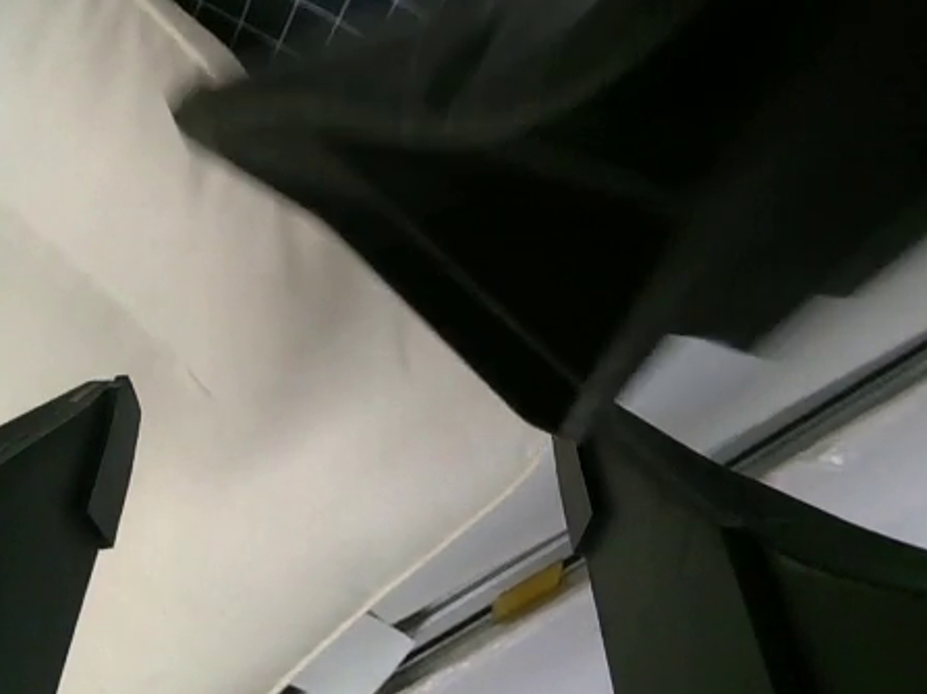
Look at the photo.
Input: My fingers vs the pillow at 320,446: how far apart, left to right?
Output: Left by 1.1 cm
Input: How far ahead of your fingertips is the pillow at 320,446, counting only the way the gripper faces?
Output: 5.1 cm
